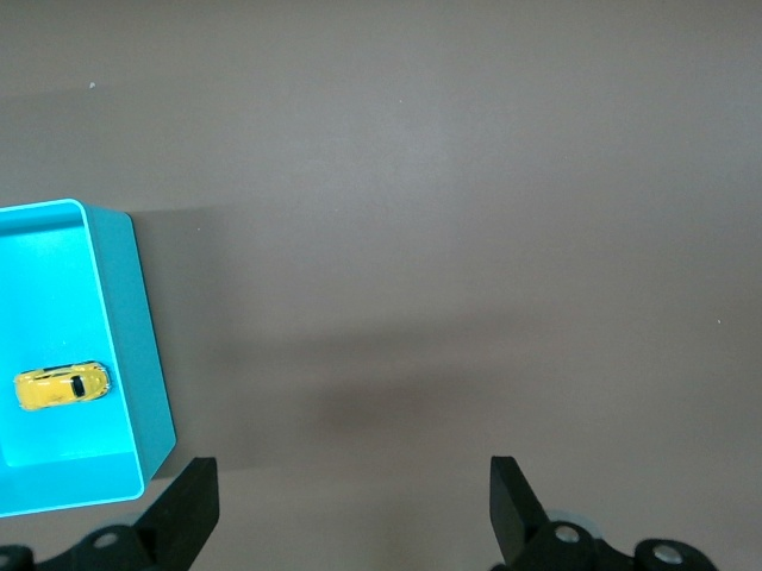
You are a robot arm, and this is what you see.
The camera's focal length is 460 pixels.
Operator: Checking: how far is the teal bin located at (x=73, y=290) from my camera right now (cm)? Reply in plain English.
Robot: Seen from the camera, the teal bin located at (x=73, y=290) lies at a depth of 56.0 cm.
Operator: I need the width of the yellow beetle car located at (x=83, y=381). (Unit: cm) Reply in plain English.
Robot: The yellow beetle car located at (x=83, y=381) is roughly 4.6 cm across.
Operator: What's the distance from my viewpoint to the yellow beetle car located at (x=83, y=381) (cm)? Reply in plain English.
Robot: The distance from the camera to the yellow beetle car located at (x=83, y=381) is 54.5 cm.
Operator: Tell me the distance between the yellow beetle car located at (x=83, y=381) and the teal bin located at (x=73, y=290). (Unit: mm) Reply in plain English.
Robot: In the real scene, the yellow beetle car located at (x=83, y=381) and the teal bin located at (x=73, y=290) are separated by 111 mm, point to point.
